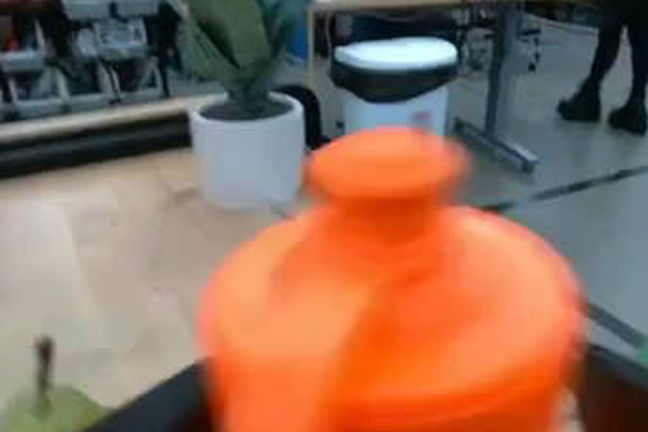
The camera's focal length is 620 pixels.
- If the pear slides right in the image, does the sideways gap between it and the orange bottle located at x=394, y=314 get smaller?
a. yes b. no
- a
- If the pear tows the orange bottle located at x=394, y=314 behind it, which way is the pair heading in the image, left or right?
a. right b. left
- b
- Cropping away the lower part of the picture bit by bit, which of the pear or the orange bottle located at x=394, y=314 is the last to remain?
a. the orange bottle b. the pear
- a
